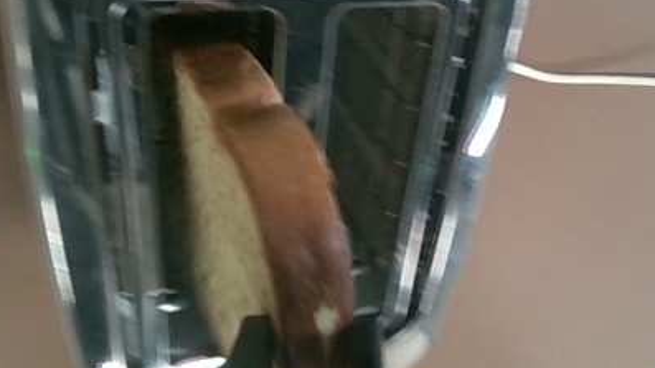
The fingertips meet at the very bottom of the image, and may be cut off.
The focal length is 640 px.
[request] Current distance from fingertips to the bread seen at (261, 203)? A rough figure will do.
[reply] The bread seen at (261, 203) sits 5 centimeters from the gripper's fingertips.
